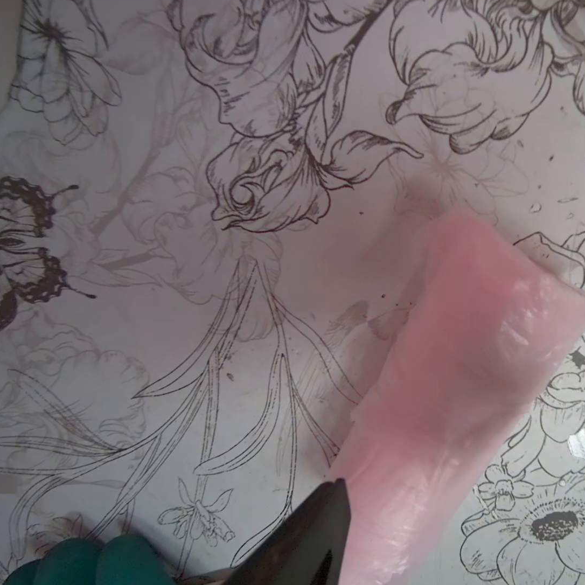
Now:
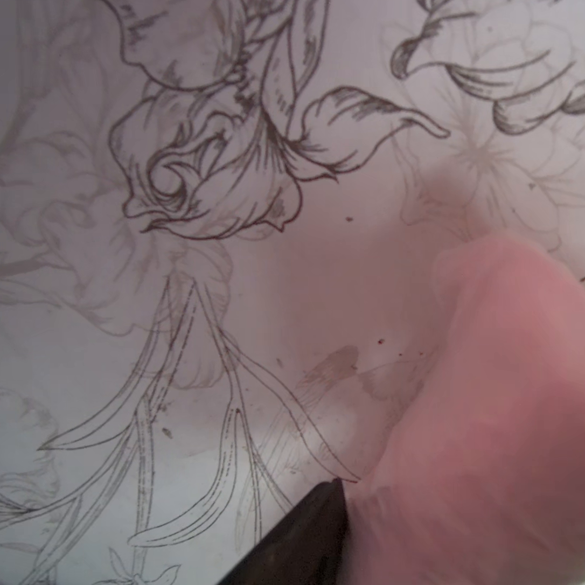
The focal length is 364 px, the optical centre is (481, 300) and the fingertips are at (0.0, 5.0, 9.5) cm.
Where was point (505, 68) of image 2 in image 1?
[454, 115]
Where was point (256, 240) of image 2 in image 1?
[299, 230]
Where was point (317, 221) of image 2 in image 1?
[340, 215]
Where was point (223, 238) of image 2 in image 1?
[277, 231]
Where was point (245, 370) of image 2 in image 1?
[289, 324]
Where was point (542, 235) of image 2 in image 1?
[486, 216]
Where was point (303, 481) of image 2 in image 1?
[328, 408]
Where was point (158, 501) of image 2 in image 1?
[219, 434]
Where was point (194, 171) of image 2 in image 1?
[260, 187]
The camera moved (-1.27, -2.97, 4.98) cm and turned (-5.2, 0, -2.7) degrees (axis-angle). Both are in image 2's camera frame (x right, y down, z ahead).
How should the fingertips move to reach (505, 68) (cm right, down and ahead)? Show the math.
Match in image 1: (454, 115)
Lens distortion: small
With the camera's turn undone = (454, 115) rotated by (5.2, 0, 2.7) degrees = (463, 70)
Parallax in x = 463 - 505 = -42 px
Pixels from centre = 463 - 481 = -18 px
Depth = (focal length * move right - pixels from centre * move ahead) / parallax = (364 * (-1.27) - (-18) * 4.98) / (-42) = (-462.28 - (-89.64)) / (-42) = -372.64 / (-42) = 8.9 cm
Right of the camera: about 0.6 cm
Down from the camera: about -5.3 cm
From the fingertips = (right, down, depth) - fingertips = (0.6, -5.3, 8.9) - (0.0, 5.0, 9.5) = (0.6, -10.3, -0.6) cm
Between the fingers? no
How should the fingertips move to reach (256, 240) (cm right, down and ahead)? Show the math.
Match in image 1: (299, 230)
Lens distortion: small
With the camera's turn undone = (299, 230) rotated by (5.2, 0, 2.7) degrees = (299, 186)
Parallax in y = 186 - 240 = -54 px
Pixels from centre = 186 - 300 = -114 px
Depth = (focal length * move down - pixels from centre * move ahead) / parallax = (364 * (-2.97) - (-114) * 4.98) / (-54) = (-1081.08 - (-567.72)) / (-54) = -513.36 / (-54) = 9.5 cm
Right of the camera = (x - centre x) * depth / focal length = (256 - 481) * 9.5 / 364 = -5.9 cm
Down from the camera = (y - centre y) * depth / focal length = (240 - 300) * 9.5 / 364 = -1.6 cm
From the fingertips = (right, down, depth) - fingertips = (-5.9, -1.6, 9.5) - (0.0, 5.0, 9.5) = (-5.9, -6.6, 0.0) cm
Between the fingers? no
